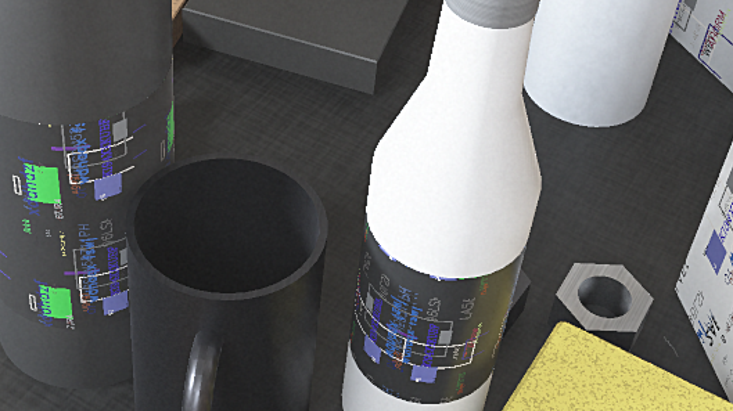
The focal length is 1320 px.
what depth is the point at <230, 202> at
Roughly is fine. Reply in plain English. Relative to the camera, the point at <230, 202> sits at a depth of 0.51 meters.
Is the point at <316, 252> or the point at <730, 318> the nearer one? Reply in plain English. From the camera's viewpoint, the closer of the point at <316, 252> and the point at <730, 318> is the point at <316, 252>.
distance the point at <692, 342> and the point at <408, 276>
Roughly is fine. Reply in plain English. A straight line from the point at <692, 342> to the point at <408, 276> would be 0.19 meters long.
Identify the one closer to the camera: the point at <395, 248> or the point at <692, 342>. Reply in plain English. In this photo, of the point at <395, 248> and the point at <692, 342>, the one closer to the camera is the point at <395, 248>.
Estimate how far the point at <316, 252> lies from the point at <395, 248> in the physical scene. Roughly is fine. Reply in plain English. distance from the point at <395, 248> to the point at <316, 252> is roughly 0.03 meters
